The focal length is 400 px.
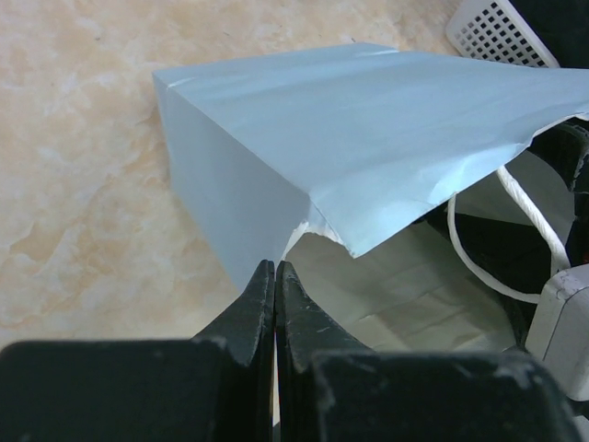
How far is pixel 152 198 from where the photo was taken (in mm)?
360

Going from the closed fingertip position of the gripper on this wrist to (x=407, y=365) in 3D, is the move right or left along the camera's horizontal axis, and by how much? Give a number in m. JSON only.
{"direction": "right", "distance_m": 0.016}

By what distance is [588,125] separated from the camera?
0.161 meters

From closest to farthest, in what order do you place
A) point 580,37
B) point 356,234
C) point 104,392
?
point 104,392, point 356,234, point 580,37

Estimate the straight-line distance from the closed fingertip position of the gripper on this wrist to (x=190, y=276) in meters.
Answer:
0.229

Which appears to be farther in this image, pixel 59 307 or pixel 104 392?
pixel 59 307

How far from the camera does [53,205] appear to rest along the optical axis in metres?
0.328

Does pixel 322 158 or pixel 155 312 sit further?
pixel 155 312

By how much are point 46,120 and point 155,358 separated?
0.386m

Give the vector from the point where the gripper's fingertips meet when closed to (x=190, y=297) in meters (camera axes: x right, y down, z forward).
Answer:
(-0.087, 0.050, 0.206)

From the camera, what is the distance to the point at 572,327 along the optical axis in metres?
0.129

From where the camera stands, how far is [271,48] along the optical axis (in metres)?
0.440

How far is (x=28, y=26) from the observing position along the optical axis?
350 mm

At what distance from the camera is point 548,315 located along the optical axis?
138mm

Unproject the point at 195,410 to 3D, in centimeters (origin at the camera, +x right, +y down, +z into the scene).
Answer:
(-0.8, 1.4, 3.0)

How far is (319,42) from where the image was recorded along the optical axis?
0.465 meters

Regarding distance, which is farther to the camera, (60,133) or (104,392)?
(60,133)

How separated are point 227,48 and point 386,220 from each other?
35.9cm

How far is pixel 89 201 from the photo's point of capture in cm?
34.0

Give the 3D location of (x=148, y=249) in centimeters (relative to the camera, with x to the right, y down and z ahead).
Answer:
(-13.1, 2.5, 35.0)

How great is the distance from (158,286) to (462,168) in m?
0.283

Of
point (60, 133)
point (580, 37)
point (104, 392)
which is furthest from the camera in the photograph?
point (580, 37)

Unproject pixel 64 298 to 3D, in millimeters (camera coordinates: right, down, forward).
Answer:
(-190, 64, 318)

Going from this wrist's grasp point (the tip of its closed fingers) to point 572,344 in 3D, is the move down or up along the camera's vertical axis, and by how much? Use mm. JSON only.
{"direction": "down", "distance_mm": 20}

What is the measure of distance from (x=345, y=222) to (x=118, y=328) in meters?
0.274

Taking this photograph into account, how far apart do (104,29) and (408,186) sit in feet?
1.213

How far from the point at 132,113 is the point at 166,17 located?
0.114m
